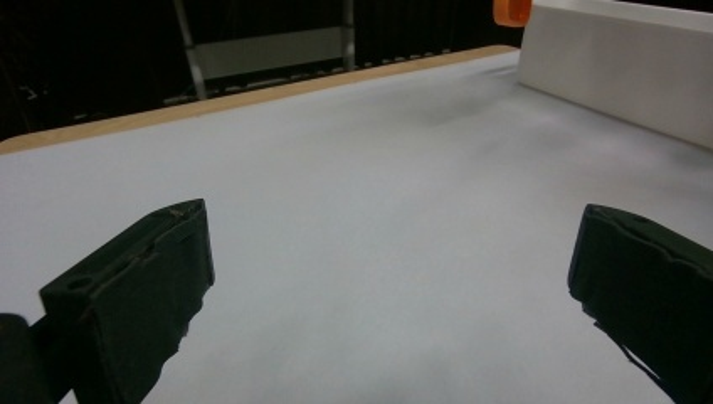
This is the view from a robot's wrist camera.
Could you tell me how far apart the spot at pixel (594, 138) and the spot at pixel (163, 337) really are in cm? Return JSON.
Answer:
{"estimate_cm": 40.5}
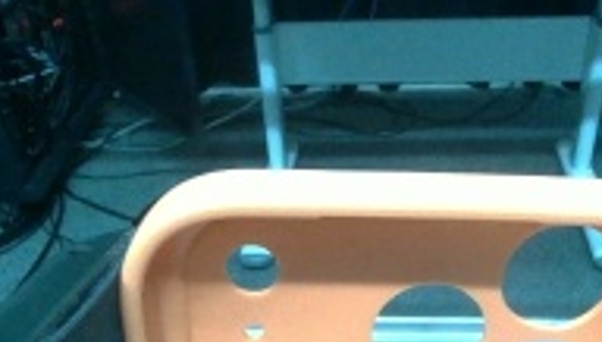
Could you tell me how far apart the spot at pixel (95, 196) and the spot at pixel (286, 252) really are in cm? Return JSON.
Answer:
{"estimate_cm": 173.2}
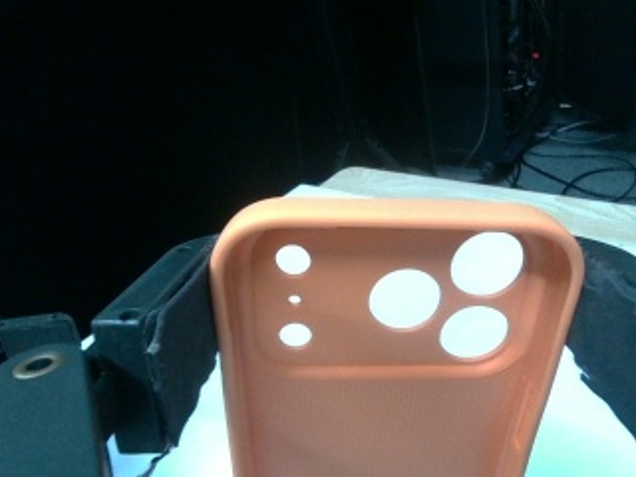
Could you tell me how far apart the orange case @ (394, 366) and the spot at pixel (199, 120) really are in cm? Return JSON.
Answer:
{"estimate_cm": 118.6}
